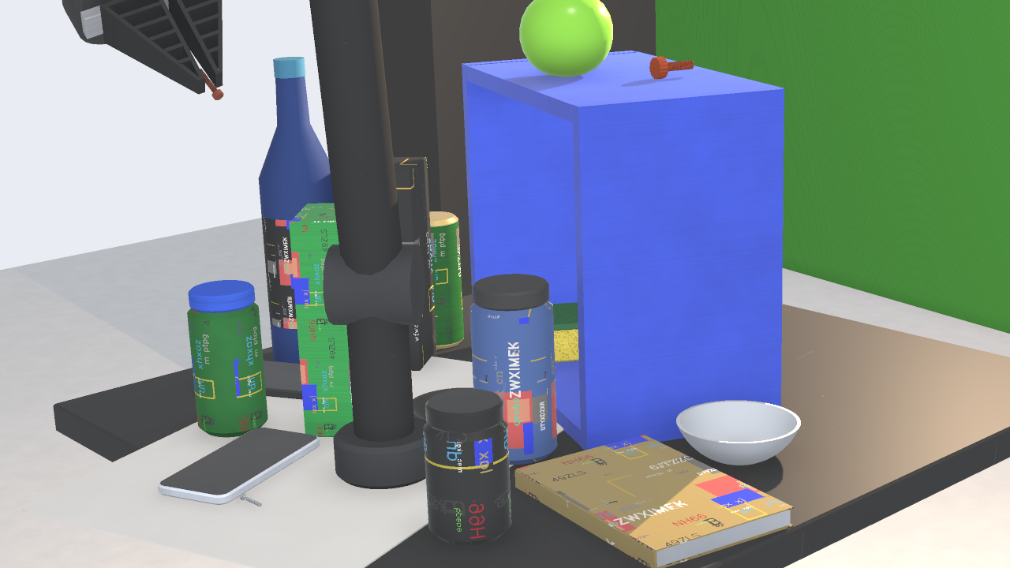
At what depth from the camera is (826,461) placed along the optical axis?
1.227 metres

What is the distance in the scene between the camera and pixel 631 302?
1.244 metres

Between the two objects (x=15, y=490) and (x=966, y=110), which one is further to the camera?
(x=966, y=110)

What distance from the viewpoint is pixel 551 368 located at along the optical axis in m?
1.235

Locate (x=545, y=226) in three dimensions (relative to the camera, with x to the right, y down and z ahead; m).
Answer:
(0.041, -0.058, 1.540)

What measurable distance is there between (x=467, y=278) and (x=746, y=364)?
2031 mm

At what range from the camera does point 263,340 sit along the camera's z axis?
4.746 meters

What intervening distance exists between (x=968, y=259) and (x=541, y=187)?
3.374 metres

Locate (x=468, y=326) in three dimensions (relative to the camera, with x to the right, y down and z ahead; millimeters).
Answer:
(-39, 46, 1629)

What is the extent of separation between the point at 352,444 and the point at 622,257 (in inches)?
10.38

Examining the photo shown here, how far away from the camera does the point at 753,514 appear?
1096mm

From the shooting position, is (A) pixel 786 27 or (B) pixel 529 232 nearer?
(B) pixel 529 232

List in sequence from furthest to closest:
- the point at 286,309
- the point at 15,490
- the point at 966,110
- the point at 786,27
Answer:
the point at 786,27, the point at 966,110, the point at 15,490, the point at 286,309

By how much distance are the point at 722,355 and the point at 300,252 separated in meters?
0.365

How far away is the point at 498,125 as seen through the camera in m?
1.498

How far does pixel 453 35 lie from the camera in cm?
315.9

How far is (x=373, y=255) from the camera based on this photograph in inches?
45.73
